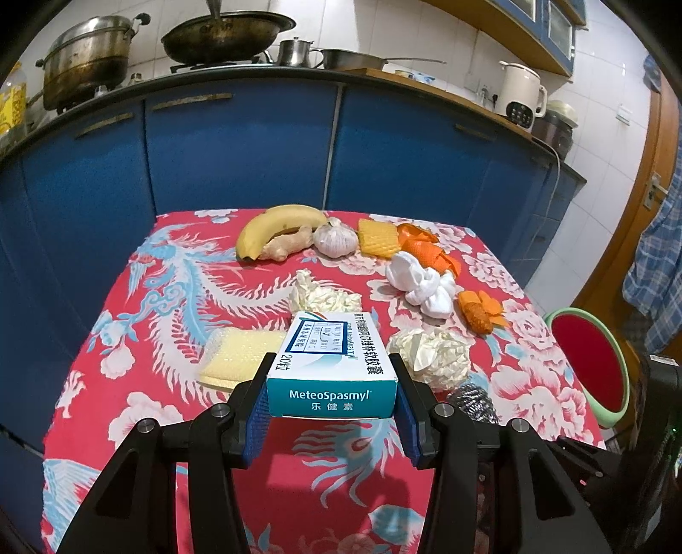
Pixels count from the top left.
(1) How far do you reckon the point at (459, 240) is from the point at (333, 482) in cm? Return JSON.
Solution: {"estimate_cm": 41.4}
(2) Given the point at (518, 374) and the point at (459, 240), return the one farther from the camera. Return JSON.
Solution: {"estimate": "point at (459, 240)"}
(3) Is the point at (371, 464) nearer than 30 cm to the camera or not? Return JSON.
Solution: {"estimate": true}
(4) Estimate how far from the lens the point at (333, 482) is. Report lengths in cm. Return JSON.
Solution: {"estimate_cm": 13.9}
